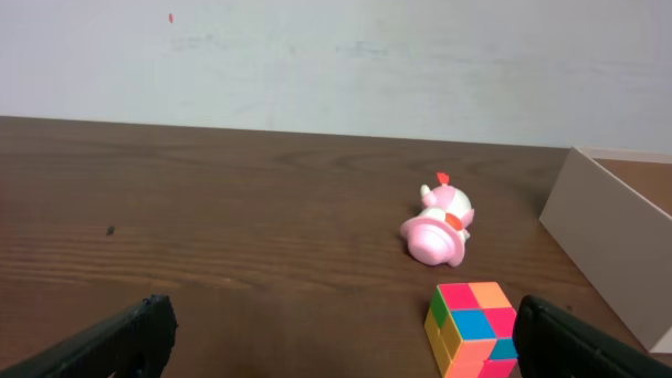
Q: Distance of the point at (416, 6) from the lens, in mm?
A: 516 mm
Q: how far between the point at (337, 170) and the point at (399, 45)
[mm]
A: 216 mm
Q: From where this photo was taken, how far away is the point at (515, 361), in mm?
A: 253 mm
